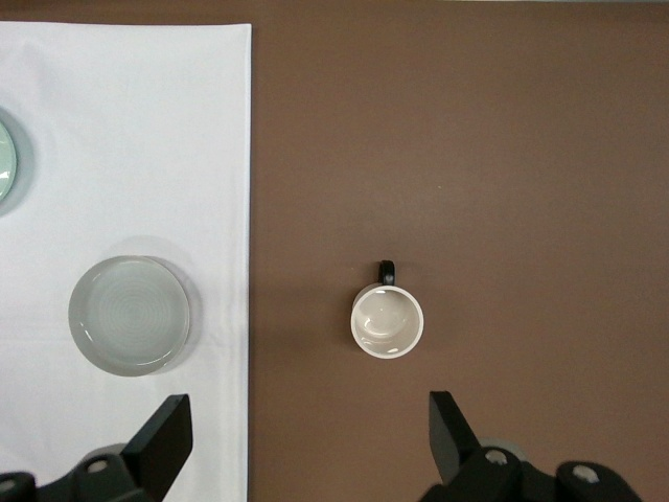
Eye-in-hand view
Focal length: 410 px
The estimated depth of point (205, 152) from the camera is 23.9 inches.
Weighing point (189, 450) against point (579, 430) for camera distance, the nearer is point (189, 450).
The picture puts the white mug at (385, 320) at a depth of 24.0 inches.
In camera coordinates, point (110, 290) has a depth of 24.3 inches.
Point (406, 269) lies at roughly 23.9 inches from the camera.
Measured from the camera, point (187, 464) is 24.9 inches away.
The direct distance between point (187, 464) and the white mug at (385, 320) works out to 15.2 inches.
